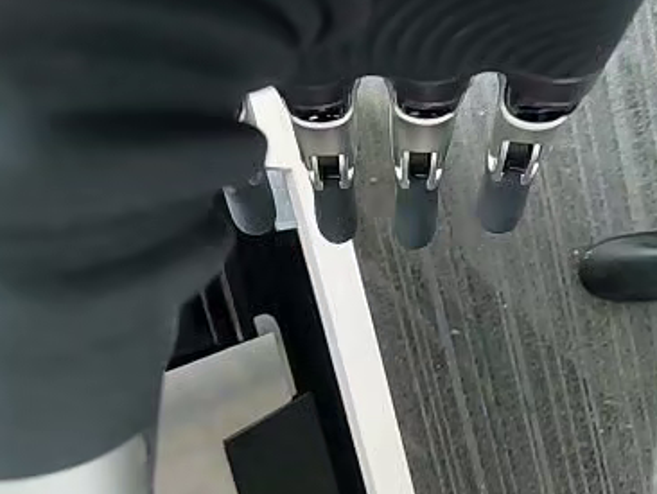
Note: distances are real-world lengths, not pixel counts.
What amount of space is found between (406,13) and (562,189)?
56.4cm

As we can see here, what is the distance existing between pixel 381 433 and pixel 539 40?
64.6cm

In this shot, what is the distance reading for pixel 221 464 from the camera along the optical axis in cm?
27.7

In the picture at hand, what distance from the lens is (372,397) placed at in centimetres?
67.7

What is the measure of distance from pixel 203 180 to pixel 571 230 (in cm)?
58.8

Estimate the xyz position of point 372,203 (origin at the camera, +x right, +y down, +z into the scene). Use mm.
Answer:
(54, -50, 689)

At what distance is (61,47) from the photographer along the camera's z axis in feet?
0.151

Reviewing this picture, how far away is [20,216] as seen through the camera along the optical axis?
50 mm

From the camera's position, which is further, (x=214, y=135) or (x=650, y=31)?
(x=650, y=31)

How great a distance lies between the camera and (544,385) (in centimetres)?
61.7

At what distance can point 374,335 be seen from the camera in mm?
709

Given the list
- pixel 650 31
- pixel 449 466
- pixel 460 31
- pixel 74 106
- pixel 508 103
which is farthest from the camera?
pixel 449 466

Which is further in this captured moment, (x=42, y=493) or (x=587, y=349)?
(x=587, y=349)

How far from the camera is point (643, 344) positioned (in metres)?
0.566

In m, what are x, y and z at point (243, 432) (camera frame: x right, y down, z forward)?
(-0.045, 0.099, 0.297)

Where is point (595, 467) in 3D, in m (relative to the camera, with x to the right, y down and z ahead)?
(0.300, 0.249, 0.601)

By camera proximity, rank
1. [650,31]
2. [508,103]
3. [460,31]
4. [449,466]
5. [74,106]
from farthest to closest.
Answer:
[449,466] → [650,31] → [508,103] → [460,31] → [74,106]

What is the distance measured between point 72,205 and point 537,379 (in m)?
0.644

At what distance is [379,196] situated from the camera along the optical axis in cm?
68.4

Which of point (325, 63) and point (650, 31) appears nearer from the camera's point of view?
point (325, 63)

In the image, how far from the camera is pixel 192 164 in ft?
0.206

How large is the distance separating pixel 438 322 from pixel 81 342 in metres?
0.635

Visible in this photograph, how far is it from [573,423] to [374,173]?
1.209ft
